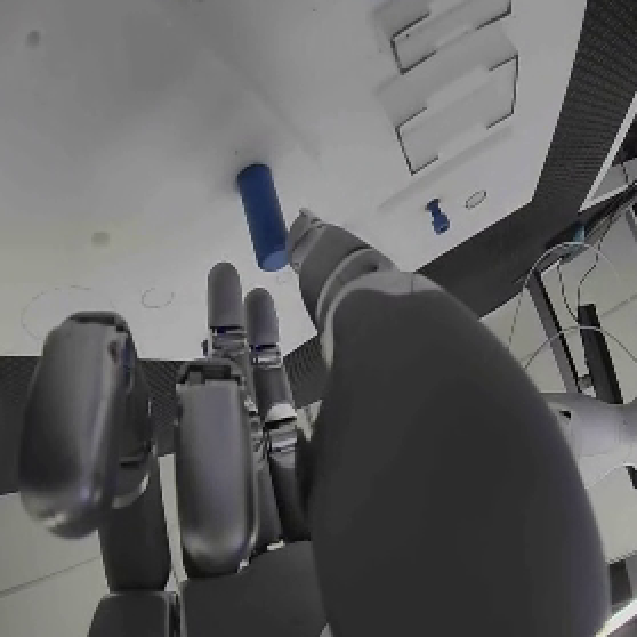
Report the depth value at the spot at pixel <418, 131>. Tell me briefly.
About 150 mm from the camera.
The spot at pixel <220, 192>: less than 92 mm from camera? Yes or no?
no
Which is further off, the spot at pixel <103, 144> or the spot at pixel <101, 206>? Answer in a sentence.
That would be the spot at pixel <101, 206>.
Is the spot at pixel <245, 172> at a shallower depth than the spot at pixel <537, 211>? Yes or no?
yes
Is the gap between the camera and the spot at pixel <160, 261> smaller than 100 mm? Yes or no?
no
